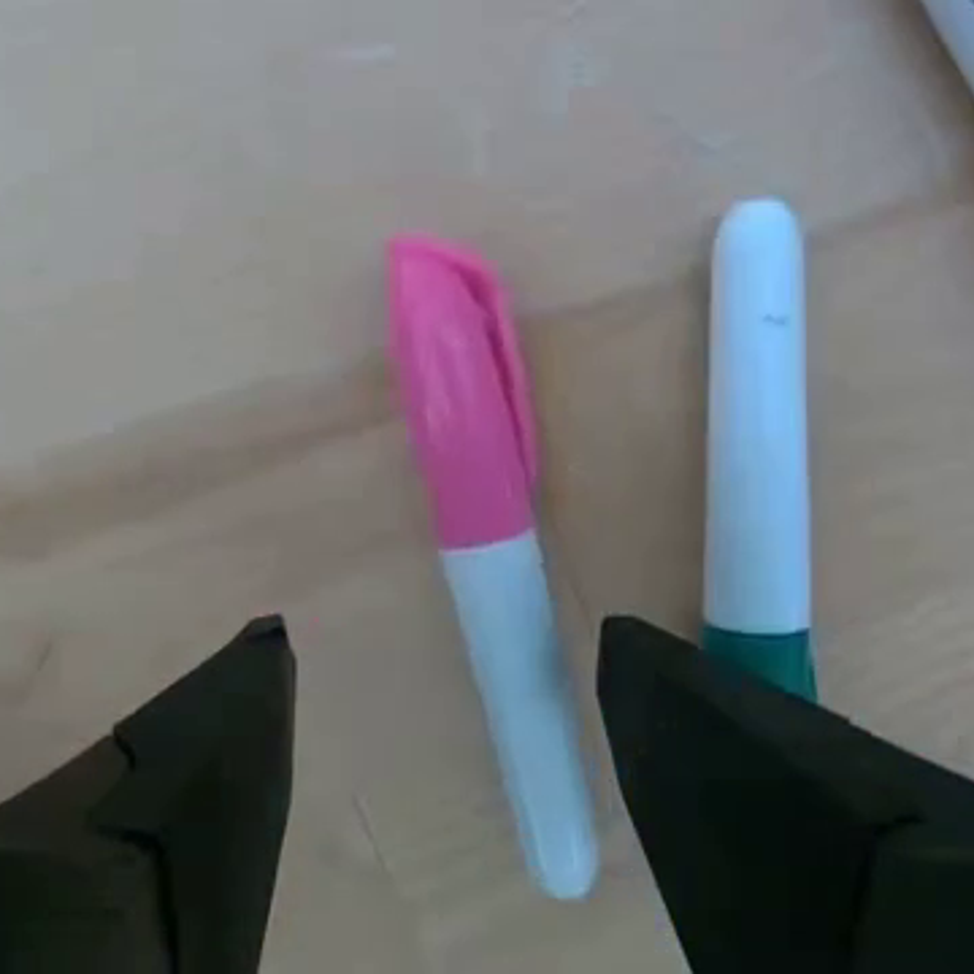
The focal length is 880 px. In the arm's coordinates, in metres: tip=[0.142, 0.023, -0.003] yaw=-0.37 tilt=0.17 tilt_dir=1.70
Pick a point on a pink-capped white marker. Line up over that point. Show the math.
Pink-capped white marker: pixel (485, 610)
Spot straight below the gripper: (439, 603)
Error right in the image ≈ 0.006 m
Error up in the image ≈ 0.002 m
Image right, in the arm's axes = (cos(yaw), sin(yaw)) = (cos(-0.37), sin(-0.37)) = (0.932, -0.362)
Image up, in the arm's axes = (-sin(yaw), cos(yaw)) = (0.362, 0.932)
Move = error right × image right + error up × image up = 0.006 × (0.932, -0.362) + 0.002 × (0.362, 0.932) = (0.006, 0.000) m
Goal = tip + move = (0.142, 0.023) + (0.006, 0.000) = (0.148, 0.023) m
Distance to move = √(0.006² + 0.000²) = 0.006 m
Lined up already (within 0.02 m)? 0.006 < 0.02, so yes
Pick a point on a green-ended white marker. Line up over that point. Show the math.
Green-ended white marker: pixel (758, 431)
Spot straight below the gripper: (439, 603)
Error right in the image ≈ 0.040 m
Error up in the image ≈ 0.027 m
Image right, in the arm's axes = (cos(yaw), sin(yaw)) = (cos(-0.37), sin(-0.37)) = (0.932, -0.362)
Image up, in the arm's axes = (-sin(yaw), cos(yaw)) = (0.362, 0.932)
Move = error right × image right + error up × image up = 0.040 × (0.932, -0.362) + 0.027 × (0.362, 0.932) = (0.047, 0.011) m
Goal = tip + move = (0.142, 0.023) + (0.047, 0.011) = (0.189, 0.034) m
Distance to move = √(0.047² + 0.011²) = 0.048 m
Lined up already (within 0.02 m)? 0.048 ≥ 0.02, so no
